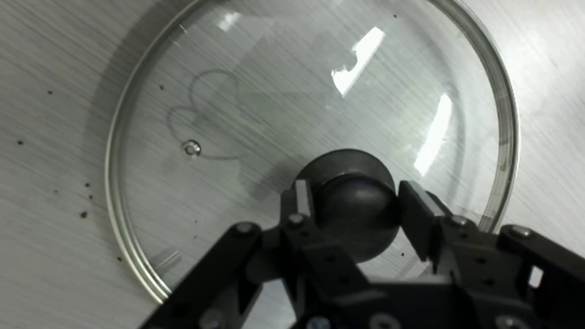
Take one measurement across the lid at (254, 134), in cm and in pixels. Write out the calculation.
Physical size ~ 25.6 cm
Endpoints: (106, 166), (508, 80)
Size in pixels = sqrt((508 - 106)**2 + (166 - 80)**2) = 411 px
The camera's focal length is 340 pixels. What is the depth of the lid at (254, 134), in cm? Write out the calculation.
Distance from the camera = focal length * physical size / size in pixels = 340 * 25.6 / 411 = 21.2 cm
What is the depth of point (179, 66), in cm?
18.2
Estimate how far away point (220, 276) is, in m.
0.10
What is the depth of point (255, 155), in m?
0.21
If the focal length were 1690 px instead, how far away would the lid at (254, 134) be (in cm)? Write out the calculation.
Distance from the camera = focal length * physical size / size in pixels = 1690 * 25.6 / 411 = 105.3 cm
